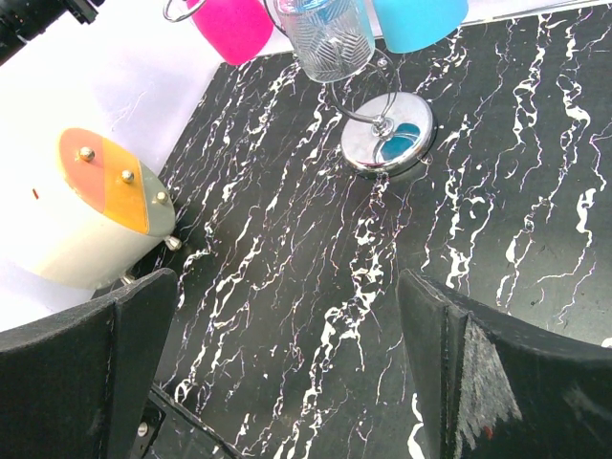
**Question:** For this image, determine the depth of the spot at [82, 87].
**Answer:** 0.752 metres

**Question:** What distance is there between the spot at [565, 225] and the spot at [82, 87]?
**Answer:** 0.859 metres

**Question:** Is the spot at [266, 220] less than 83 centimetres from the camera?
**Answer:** Yes

